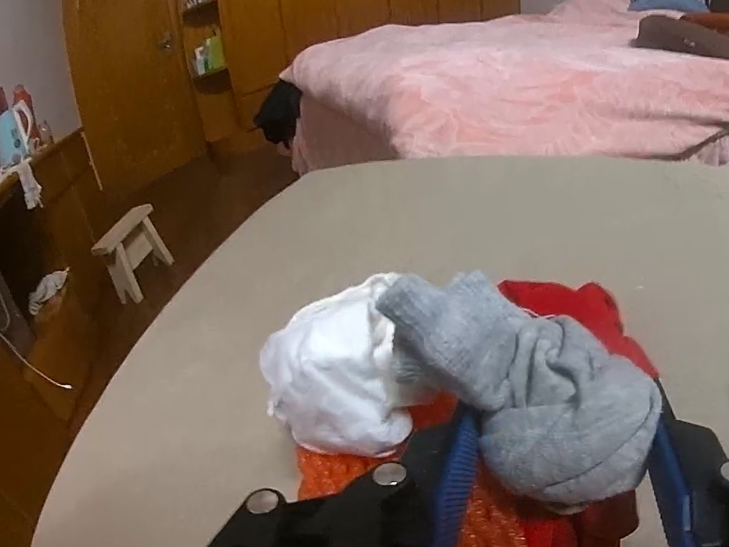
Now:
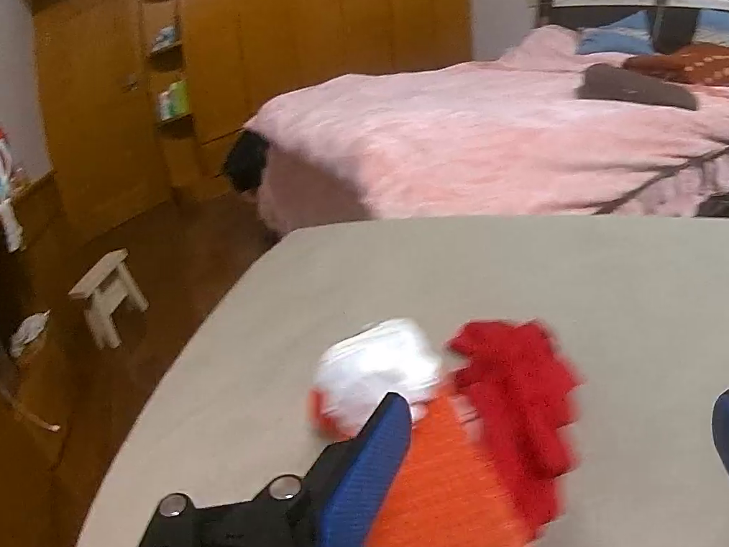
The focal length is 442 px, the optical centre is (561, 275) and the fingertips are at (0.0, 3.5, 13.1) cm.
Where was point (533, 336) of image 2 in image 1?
[594, 301]
